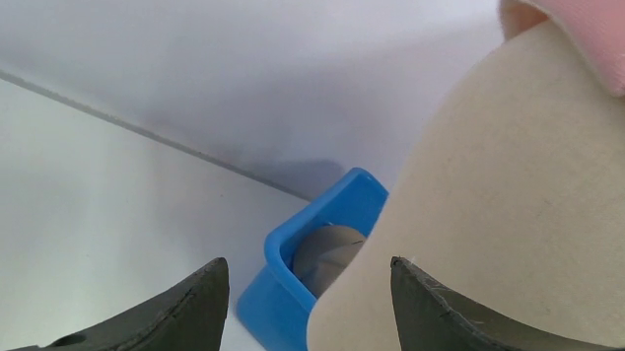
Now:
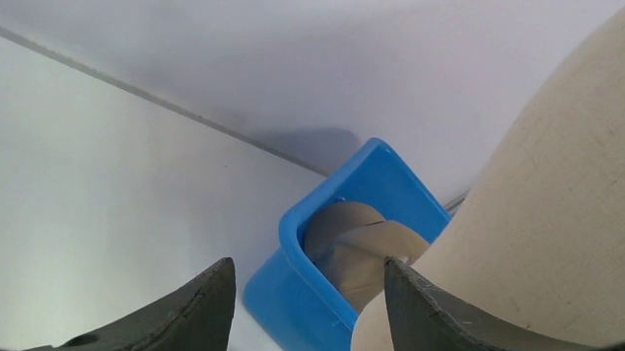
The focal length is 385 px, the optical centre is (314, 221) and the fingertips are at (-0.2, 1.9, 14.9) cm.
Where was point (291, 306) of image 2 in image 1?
[276, 314]
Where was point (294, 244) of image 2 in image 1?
[277, 259]
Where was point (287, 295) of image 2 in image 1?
[273, 304]
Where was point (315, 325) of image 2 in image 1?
[298, 331]
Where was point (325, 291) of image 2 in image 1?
[307, 300]
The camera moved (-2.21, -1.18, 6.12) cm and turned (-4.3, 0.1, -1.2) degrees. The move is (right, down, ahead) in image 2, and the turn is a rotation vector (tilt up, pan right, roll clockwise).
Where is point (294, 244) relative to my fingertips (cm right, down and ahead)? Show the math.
In image 1: (277, 259)
Lens distortion: small
Corrected for the turn = (277, 259) rotated by (4.3, -0.1, 1.2) degrees = (276, 229)
Parallax in x = 276 − 294 = -18 px
Pixels from centre = 276 − 314 = -38 px
Depth = (focal length × move right − pixels from centre × move ahead) / parallax = (385 × (-2.21) − (-38) × 6.12) / (-18) = (-850.85 − (-232.56)) / (-18) = -618.29 / (-18) = 34.3 cm
Right of the camera = (x − centre x) × depth / focal length = (294 − 314) × 34.3 / 385 = -1.8 cm
Down from the camera = (y − centre y) × depth / focal length = (244 − 221) × 34.3 / 385 = 2.0 cm
From the fingertips = (right, down, depth) − fingertips = (-1.8, 2.0, 34.3) − (-0.2, 1.9, 14.9) = (-1.6, 0.1, 19.4) cm
Between the fingers? no
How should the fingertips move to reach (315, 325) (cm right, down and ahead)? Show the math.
In image 1: (298, 331)
Lens distortion: small
Corrected for the turn = (298, 331) rotated by (4.3, -0.1, 1.2) degrees = (296, 300)
Parallax in y = 300 − 325 = -25 px
Pixels from centre = 300 − 221 = 79 px
Depth = (focal length × move down − pixels from centre × move ahead) / parallax = (385 × (-1.18) − 79 × 6.12) / (-25) = (-454.3 − 483.48) / (-25) = -937.78 / (-25) = 37.5 cm
Right of the camera = (x − centre x) × depth / focal length = (315 − 314) × 37.5 / 385 = 0.1 cm
Down from the camera = (y − centre y) × depth / focal length = (325 − 221) × 37.5 / 385 = 10.1 cm
From the fingertips = (right, down, depth) − fingertips = (0.1, 10.1, 37.5) − (-0.2, 1.9, 14.9) = (0.3, 8.2, 22.6) cm
Between the fingers? no
